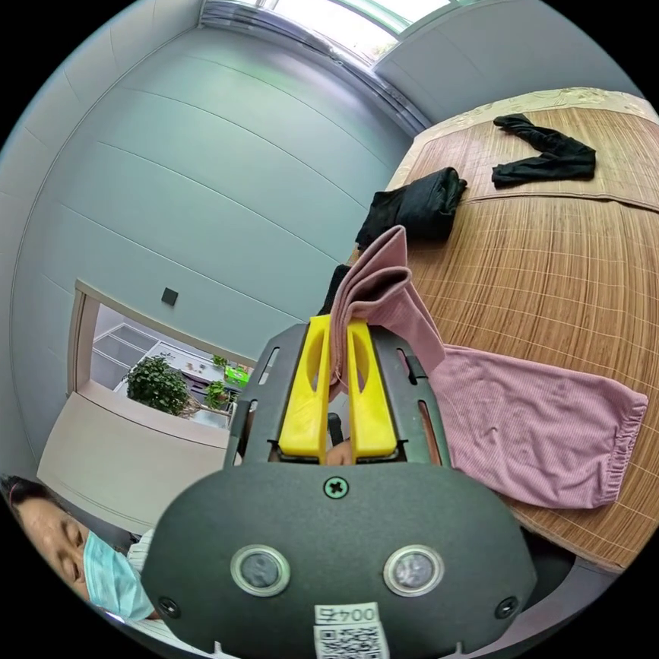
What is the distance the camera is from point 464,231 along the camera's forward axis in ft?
1.754

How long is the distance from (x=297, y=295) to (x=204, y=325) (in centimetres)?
73.2

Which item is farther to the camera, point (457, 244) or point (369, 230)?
point (369, 230)

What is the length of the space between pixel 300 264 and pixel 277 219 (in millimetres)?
385

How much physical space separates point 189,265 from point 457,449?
1630mm

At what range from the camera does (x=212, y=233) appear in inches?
48.36

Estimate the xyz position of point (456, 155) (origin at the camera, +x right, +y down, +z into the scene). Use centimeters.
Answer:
(56.4, -78.9, 64.9)

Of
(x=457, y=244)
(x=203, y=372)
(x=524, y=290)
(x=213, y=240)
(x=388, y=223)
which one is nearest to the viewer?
(x=524, y=290)

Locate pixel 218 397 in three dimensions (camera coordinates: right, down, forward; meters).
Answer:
(-1.659, 1.012, 2.817)

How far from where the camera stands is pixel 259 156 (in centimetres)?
120.3

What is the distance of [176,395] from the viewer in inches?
79.98

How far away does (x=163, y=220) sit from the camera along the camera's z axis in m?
1.045

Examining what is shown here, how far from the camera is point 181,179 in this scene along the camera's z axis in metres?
1.020

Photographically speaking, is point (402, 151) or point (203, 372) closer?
point (402, 151)

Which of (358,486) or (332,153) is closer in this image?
(358,486)

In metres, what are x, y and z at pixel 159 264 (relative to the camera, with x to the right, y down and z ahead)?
(-1.144, -0.424, 1.112)

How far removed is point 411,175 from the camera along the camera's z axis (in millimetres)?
877

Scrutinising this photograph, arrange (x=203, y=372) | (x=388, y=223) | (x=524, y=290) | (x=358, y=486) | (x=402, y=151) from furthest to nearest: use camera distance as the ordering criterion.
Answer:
(x=203, y=372), (x=402, y=151), (x=388, y=223), (x=524, y=290), (x=358, y=486)

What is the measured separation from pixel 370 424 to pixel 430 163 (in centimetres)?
122.8

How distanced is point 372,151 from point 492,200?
165.2 cm

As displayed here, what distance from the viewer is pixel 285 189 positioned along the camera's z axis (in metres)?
1.350

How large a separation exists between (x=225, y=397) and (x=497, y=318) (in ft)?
10.889

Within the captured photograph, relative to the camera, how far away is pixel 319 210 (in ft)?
4.912
